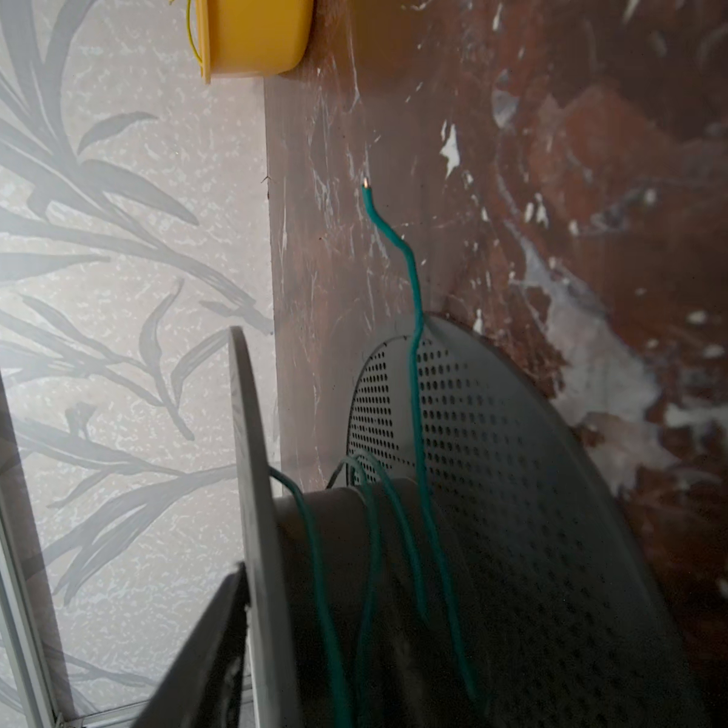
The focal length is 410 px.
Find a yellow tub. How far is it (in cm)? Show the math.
Location: (250, 34)
Edges: (198, 41), (306, 41)
Size in pixels = 306 - 198 = 108 px
Physical size ≈ 6.4 cm
Depth = focal length · physical size / size in pixels = 410 · 6.4 / 108 = 24.3 cm
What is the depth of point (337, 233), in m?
0.23
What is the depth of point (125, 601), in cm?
63.7
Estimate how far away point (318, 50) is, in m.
0.24
